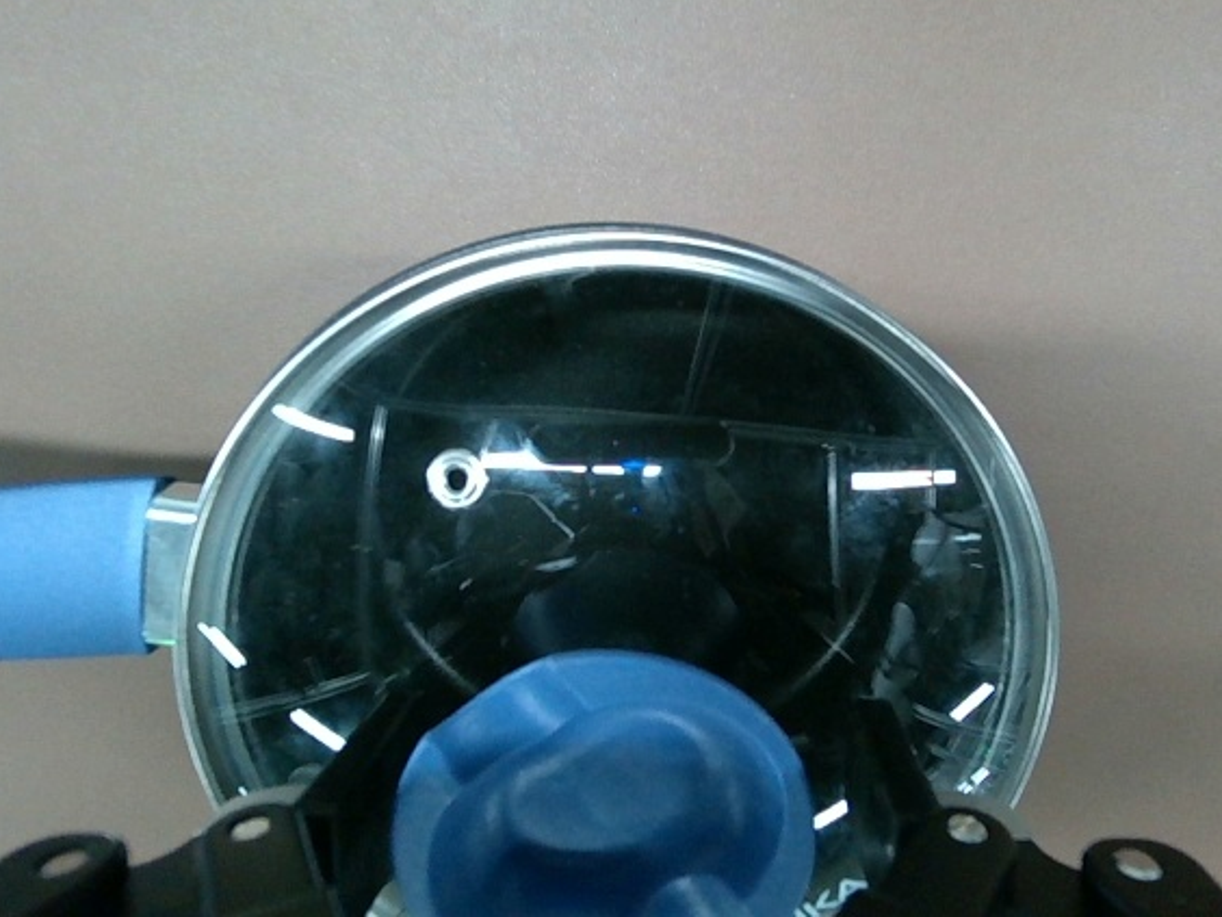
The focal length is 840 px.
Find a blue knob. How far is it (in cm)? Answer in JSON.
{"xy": [605, 785], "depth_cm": 12.4}
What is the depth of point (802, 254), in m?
0.238
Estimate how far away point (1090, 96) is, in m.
0.231
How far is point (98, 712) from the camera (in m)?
0.260
